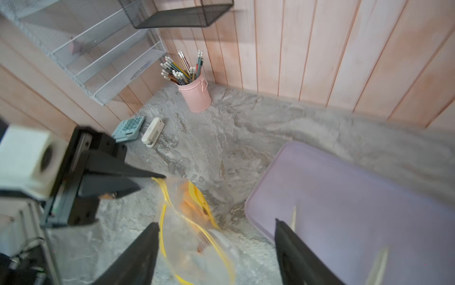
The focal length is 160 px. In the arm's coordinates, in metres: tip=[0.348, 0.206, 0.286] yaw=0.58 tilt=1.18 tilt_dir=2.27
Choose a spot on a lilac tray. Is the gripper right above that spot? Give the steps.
Lilac tray: at (359, 214)
Where the gripper would land: (259, 268)
Offset right in the image ≈ 0.197 m
Offset up in the image ≈ 0.074 m
Image right, in the arm's axes = (cos(yaw), sin(yaw)) = (cos(0.58), sin(0.58)) = (0.836, 0.548)
Image up, in the arm's axes = (-sin(yaw), cos(yaw)) = (-0.548, 0.836)
Move = offset right · image right + offset up · image up = 0.197 · (0.836, 0.548) + 0.074 · (-0.548, 0.836) = (0.124, 0.170) m
Goal = tip + move = (0.348, 0.206) + (0.124, 0.170) = (0.472, 0.376) m
Distance to move = √(0.124² + 0.170²) = 0.210 m
Lined up (within 0.02 m)? 0.210 ≥ 0.02, so no
